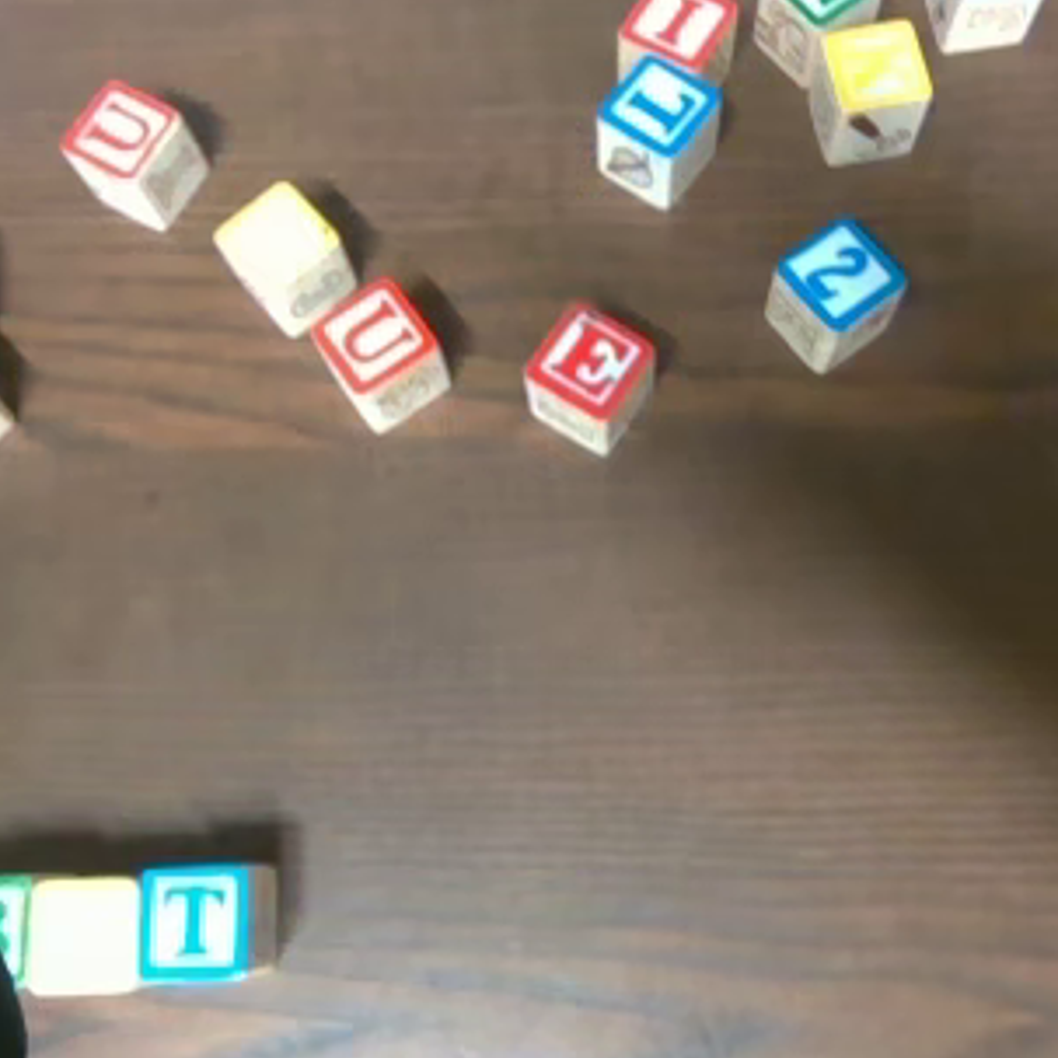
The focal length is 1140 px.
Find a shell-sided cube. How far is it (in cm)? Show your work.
Position in the image: (277, 239)
Edge pixels: (248, 291), (327, 223)
Span in pixels = √((327 - 248)² + (291 - 223)²) = 104 px
Real span ≈ 3.3 cm
Distance = focal length × real span / span in pixels = 1140 × 3.3 / 104 = 36.2 cm
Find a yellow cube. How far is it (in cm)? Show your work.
Position in the image: (82, 934)
Edge pixels: (82, 881), (82, 993)
Span in pixels = 993 - 881 = 112 px
Real span ≈ 3.0 cm
Distance = focal length × real span / span in pixels = 1140 × 3.0 / 112 = 30.5 cm
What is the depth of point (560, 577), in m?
0.36
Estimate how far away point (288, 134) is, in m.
0.40
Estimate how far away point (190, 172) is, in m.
0.39
